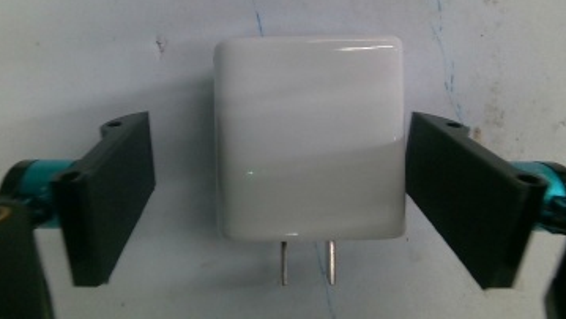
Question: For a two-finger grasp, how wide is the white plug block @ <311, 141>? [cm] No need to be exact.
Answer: 4 cm

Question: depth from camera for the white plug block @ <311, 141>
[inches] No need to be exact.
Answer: 3 in

